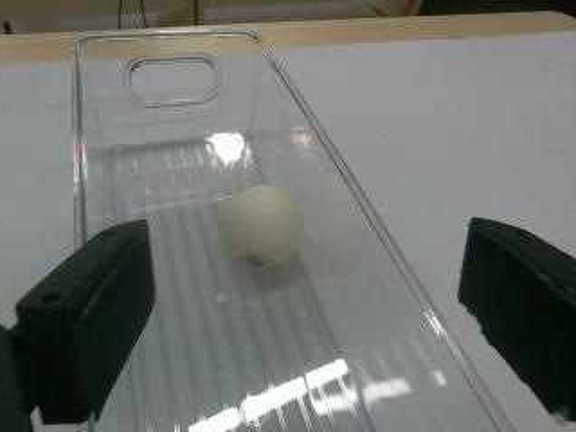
The spot at (339, 144) is how far from the camera?
Answer: Roughly 27.9 cm from the viewpoint.
Estimate the distance that separates the spot at (263, 404) and the spot at (562, 227).
Answer: It's about 22.2 cm.
Could you work out the distance between the spot at (18, 256) and the spot at (551, 378)?
Answer: approx 21.3 cm
how far away is the spot at (263, 404) from the camera in this shot
Answer: Its depth is about 16.0 cm.
How far are the spot at (339, 144) and the spot at (216, 134) from each other?
Answer: About 8.6 cm, straight-line.
